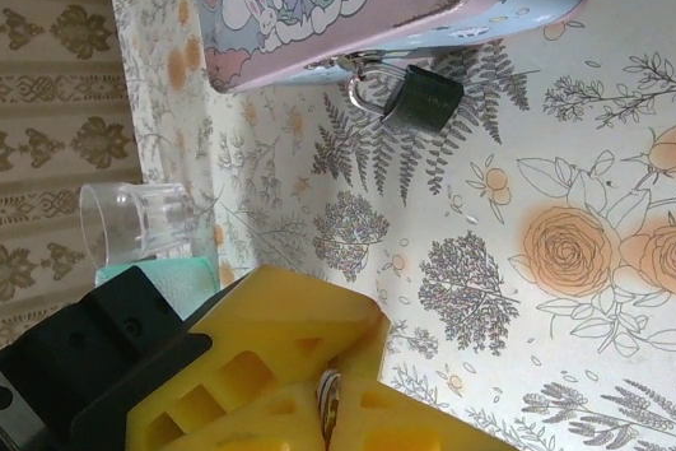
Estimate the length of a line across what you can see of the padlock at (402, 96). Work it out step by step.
Actual size ≈ 3.2 cm
Opposite edges: (391, 128), (414, 65)
Size in pixels = √((414 - 391)² + (128 - 65)²) = 67 px
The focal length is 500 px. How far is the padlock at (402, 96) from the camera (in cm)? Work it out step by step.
Distance = focal length × actual size / size in pixels = 500 × 3.2 / 67 = 23.9 cm
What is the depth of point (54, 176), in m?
0.614
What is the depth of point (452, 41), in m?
0.212
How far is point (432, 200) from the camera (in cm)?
26.1
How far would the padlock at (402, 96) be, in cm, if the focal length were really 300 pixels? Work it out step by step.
Distance = focal length × actual size / size in pixels = 300 × 3.2 / 67 = 14.3 cm
